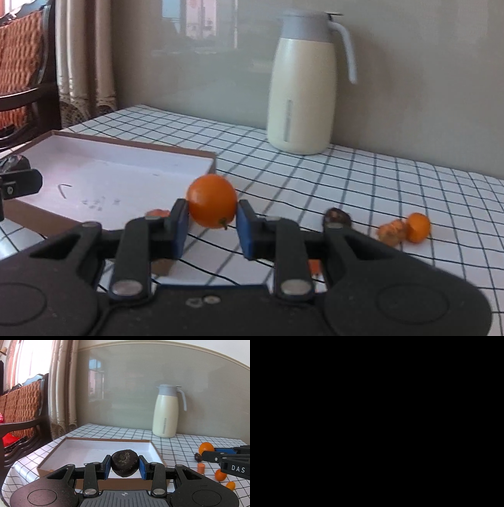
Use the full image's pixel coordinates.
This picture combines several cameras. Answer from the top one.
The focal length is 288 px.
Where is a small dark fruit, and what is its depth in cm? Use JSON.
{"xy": [335, 215], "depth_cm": 31.2}
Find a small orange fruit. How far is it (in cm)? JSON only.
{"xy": [213, 201], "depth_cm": 13.8}
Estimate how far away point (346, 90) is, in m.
0.554
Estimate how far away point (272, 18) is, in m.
0.591
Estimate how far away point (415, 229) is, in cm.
27.2
